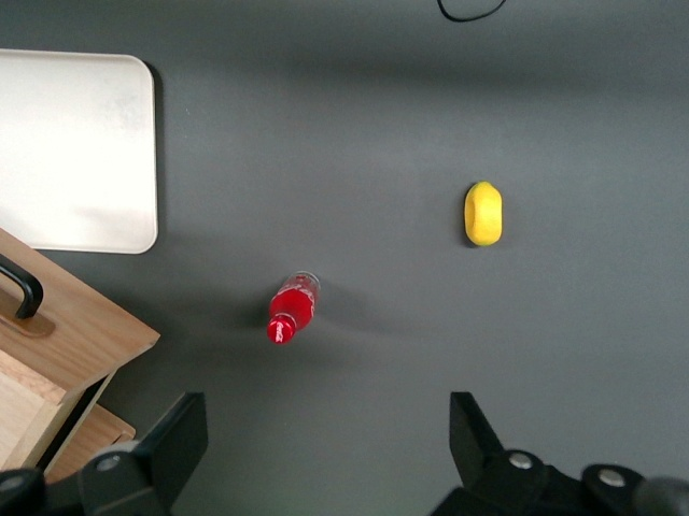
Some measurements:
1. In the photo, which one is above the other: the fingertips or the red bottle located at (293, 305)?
the red bottle located at (293, 305)
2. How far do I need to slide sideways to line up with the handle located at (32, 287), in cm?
left by 24.1
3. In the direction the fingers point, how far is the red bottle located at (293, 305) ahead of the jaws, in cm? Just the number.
31.1
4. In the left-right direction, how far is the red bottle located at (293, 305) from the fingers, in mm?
left by 55
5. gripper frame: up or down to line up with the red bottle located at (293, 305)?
down
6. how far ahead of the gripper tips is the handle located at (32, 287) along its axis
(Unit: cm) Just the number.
17.0
